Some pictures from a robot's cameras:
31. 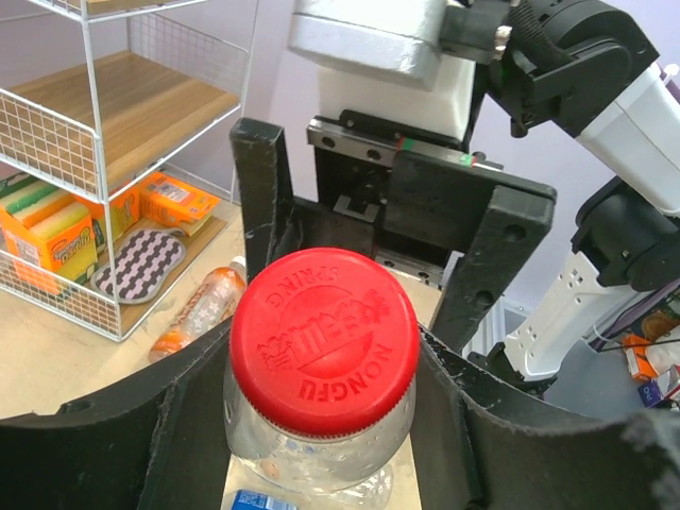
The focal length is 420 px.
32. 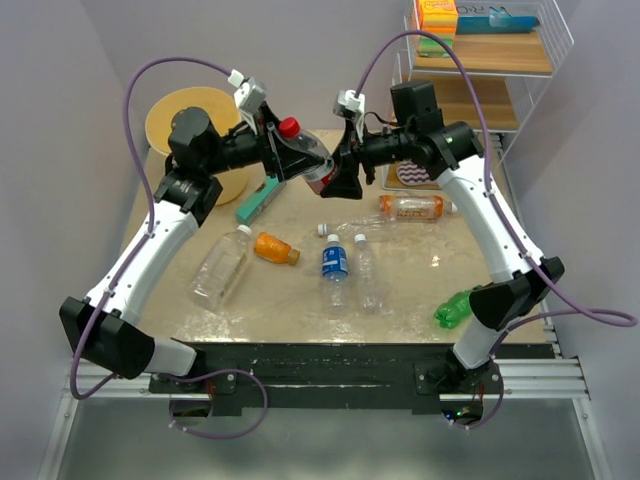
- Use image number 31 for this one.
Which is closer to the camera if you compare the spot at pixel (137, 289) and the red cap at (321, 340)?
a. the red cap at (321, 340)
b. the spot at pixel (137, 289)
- a.
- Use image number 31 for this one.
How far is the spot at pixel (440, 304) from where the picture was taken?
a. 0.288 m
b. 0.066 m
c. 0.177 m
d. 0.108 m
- c.
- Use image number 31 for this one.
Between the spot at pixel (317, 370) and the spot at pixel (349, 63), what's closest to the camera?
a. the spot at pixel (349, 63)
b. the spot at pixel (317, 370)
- b.
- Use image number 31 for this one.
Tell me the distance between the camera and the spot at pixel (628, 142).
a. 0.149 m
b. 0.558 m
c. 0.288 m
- c.
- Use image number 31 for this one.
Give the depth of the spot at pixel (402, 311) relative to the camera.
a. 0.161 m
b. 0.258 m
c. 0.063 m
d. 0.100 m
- d.
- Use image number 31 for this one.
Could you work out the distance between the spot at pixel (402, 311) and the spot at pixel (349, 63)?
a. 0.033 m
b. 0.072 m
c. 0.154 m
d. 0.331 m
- b.
